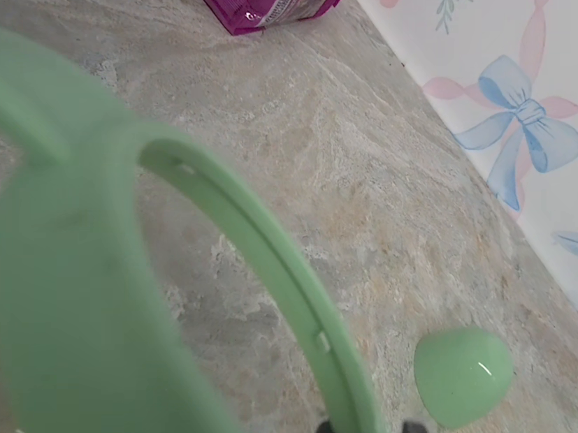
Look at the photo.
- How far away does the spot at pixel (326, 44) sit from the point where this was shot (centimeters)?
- 43.5cm
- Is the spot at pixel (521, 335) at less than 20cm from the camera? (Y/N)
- N
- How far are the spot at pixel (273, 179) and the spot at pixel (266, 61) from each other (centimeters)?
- 10.3cm
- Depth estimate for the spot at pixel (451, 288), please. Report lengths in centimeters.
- 38.6cm
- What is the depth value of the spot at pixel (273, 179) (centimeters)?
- 31.9cm
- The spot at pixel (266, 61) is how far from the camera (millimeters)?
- 369mm
